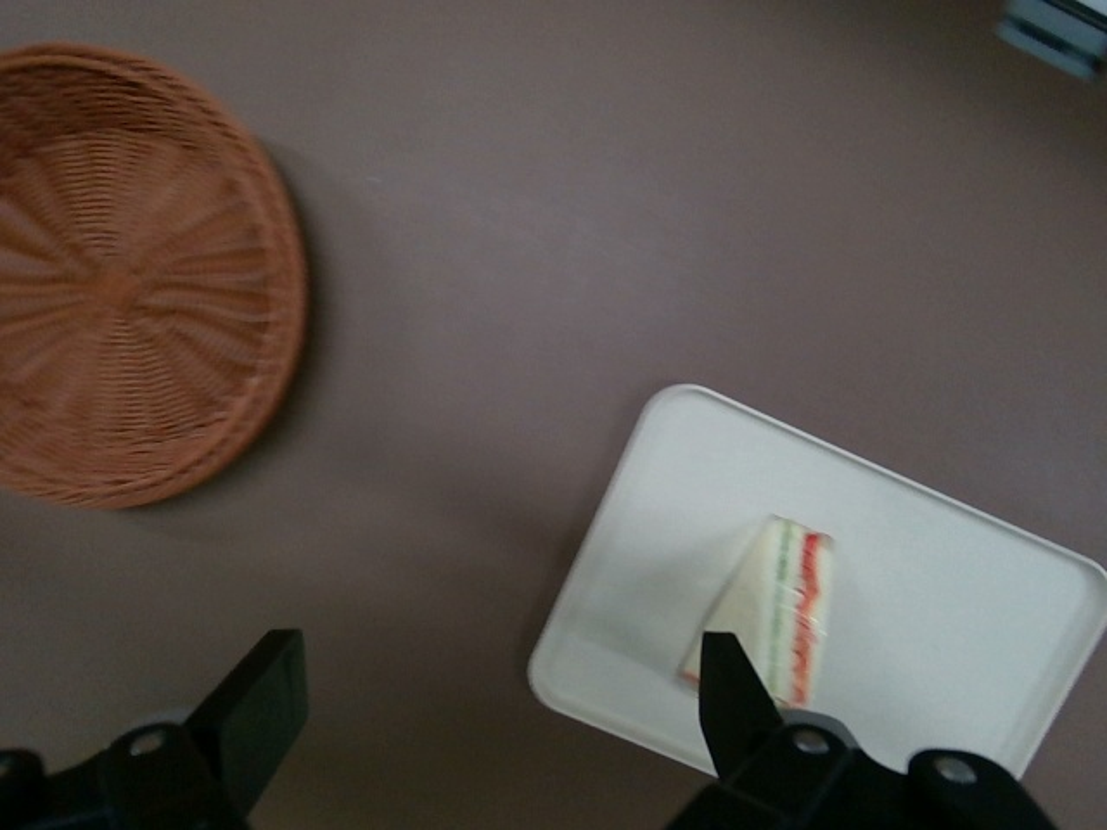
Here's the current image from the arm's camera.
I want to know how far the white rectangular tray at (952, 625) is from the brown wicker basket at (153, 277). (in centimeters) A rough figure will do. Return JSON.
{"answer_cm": 63}
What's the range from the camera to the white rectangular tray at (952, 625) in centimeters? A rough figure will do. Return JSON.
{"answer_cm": 50}
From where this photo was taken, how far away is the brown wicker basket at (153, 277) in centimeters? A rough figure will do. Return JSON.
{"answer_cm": 47}
